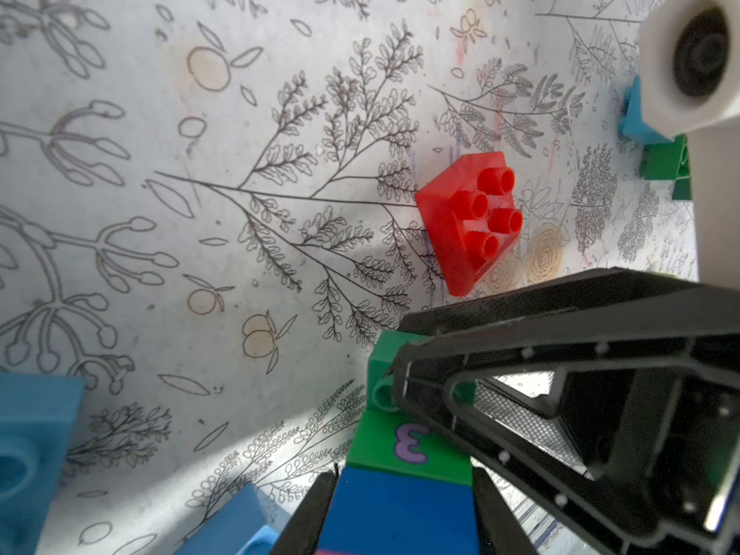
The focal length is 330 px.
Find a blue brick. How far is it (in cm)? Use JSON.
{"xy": [397, 519], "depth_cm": 6.8}
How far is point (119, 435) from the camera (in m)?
0.087
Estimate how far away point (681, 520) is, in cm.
7.1
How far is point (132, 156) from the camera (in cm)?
7.6
